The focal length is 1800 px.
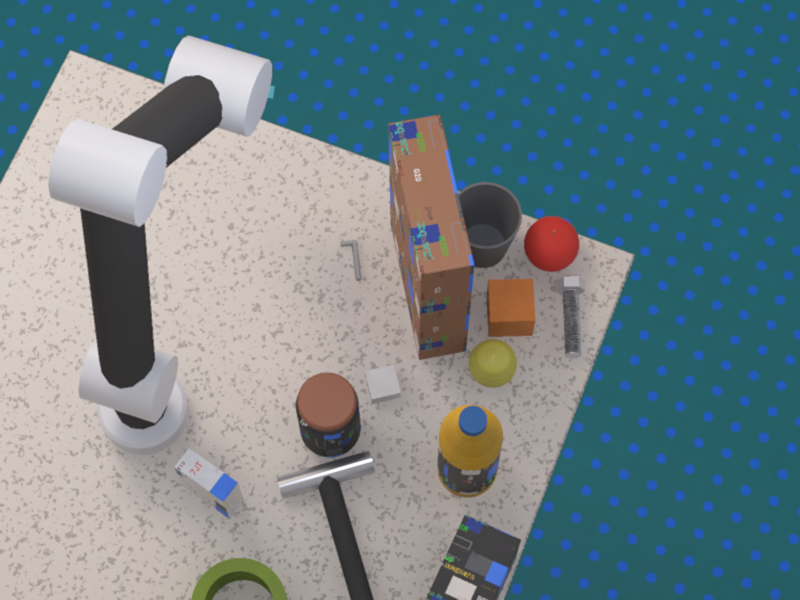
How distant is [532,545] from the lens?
3.01 meters

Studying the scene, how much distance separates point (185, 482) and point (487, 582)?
0.36 m

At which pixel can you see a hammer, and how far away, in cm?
(336, 511), 204.0 cm

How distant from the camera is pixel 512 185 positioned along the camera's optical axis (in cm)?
324.1

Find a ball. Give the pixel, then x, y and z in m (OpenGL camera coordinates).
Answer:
[492, 363], at (0.106, -0.073, -2.070)

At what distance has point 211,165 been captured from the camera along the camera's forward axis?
2.22 meters

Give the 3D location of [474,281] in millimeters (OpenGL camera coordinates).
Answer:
(90, 22, -2166)

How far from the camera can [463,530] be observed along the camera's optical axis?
6.468 ft

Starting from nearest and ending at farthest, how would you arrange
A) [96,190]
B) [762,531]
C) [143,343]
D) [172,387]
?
[96,190] < [143,343] < [172,387] < [762,531]

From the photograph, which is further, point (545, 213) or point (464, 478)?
point (545, 213)

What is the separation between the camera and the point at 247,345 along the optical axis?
7.013 ft

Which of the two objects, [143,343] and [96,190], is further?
[143,343]

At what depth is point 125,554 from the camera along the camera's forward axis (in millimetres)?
2049

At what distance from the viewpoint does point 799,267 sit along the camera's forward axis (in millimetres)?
3183

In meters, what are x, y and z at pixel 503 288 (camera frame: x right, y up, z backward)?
(0.121, 0.013, -2.106)

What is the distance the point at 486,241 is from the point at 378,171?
0.16 metres

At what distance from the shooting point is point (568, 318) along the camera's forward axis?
6.970 ft

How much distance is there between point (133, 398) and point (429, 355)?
369 millimetres

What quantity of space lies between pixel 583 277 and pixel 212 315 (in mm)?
447
